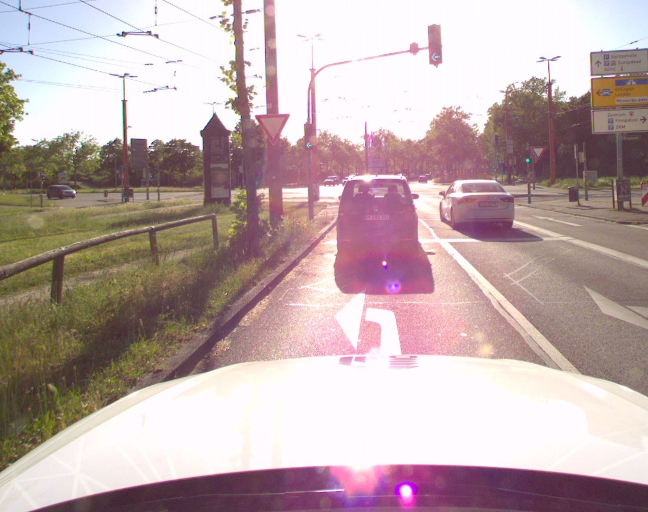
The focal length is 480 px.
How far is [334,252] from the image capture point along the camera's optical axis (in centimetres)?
1031

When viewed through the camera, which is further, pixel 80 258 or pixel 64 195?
pixel 64 195

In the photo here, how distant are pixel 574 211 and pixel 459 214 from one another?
825cm

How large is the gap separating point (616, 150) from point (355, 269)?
6835cm

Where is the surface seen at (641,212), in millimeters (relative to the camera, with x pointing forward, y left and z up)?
(16474, -11502, 1481)

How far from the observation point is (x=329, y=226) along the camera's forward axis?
47.5ft

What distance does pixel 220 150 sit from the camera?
89.5ft

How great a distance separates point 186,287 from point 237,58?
4998 millimetres

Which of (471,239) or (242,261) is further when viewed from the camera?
(471,239)

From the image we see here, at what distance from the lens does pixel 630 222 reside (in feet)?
46.3

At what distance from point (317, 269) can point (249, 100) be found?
12.2 ft

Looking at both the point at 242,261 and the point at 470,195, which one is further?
the point at 470,195

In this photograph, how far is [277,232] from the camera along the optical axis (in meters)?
11.2

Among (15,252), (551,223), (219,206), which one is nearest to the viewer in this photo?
(15,252)

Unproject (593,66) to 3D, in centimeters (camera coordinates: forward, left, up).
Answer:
(1730, -1069, 730)

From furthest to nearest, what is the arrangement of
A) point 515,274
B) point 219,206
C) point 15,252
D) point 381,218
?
1. point 219,206
2. point 15,252
3. point 381,218
4. point 515,274

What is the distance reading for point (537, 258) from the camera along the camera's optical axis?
869 centimetres

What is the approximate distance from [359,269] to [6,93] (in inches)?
1036

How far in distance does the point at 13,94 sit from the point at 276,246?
26.6 metres

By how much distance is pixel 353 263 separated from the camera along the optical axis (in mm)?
8980

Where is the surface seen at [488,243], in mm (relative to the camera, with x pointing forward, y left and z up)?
(10873, -3790, 287)

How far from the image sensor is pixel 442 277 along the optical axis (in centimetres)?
744

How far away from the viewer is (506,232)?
12.7 meters
